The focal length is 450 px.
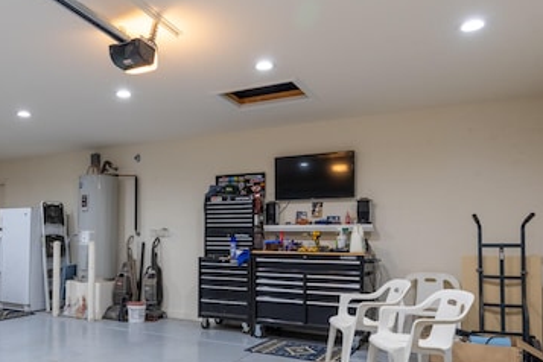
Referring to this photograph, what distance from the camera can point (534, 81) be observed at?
174 inches

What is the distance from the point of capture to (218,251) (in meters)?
5.65

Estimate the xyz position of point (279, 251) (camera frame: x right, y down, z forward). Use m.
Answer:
(0.06, 0.82, 5.13)

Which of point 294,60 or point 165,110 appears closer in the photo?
point 294,60

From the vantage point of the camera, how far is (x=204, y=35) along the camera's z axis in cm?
315

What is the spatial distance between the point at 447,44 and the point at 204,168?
11.0 feet

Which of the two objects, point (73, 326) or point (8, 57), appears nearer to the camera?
point (8, 57)

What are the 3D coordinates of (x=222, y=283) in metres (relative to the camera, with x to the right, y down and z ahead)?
(-0.59, 1.24, 5.25)

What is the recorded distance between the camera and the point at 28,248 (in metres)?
6.12

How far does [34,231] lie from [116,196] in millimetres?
1367

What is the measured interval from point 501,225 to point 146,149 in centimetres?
440

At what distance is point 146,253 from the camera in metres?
6.27

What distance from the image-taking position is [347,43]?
11.3 ft

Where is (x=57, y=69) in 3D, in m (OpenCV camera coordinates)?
(-1.75, -0.91, 3.53)

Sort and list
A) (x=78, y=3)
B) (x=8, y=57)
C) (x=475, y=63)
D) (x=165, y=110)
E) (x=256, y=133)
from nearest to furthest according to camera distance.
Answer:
(x=78, y=3) < (x=8, y=57) < (x=475, y=63) < (x=165, y=110) < (x=256, y=133)

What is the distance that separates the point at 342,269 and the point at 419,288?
2.63 ft

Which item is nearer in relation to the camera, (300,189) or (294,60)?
(294,60)

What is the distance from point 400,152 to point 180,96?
8.10 ft

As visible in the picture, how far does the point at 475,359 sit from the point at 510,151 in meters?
2.21

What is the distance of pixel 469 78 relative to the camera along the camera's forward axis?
4280mm

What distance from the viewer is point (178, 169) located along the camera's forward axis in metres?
6.16

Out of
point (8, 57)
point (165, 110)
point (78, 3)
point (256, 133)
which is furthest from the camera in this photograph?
point (256, 133)

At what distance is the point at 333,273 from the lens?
15.5ft
